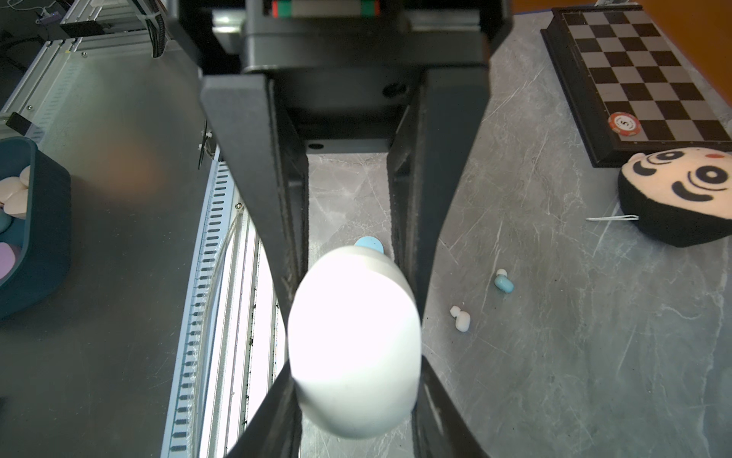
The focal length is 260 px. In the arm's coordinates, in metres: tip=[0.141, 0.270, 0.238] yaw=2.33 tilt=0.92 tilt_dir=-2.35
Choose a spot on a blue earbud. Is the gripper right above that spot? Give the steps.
Blue earbud: pixel (504, 283)
Going straight down, the gripper lands at: (354, 367)
Gap right in the image ≈ 0.172 m
Gap up in the image ≈ 0.075 m
Image right, in the arm's axes = (cos(yaw), sin(yaw)) = (cos(2.33), sin(2.33)) = (-0.688, 0.725)
Image up, in the arm's axes = (-sin(yaw), cos(yaw)) = (-0.725, -0.688)
Move = gap right × image right + gap up × image up = 0.172 × (-0.688, 0.725) + 0.075 × (-0.725, -0.688) = (-0.173, 0.073) m
Target = tip + move = (0.141, 0.270) + (-0.173, 0.073) = (-0.032, 0.343) m
Length of the move = √((-0.173)² + 0.073²) = 0.188 m
Lined up (within 0.02 m)? 0.188 ≥ 0.02, so no
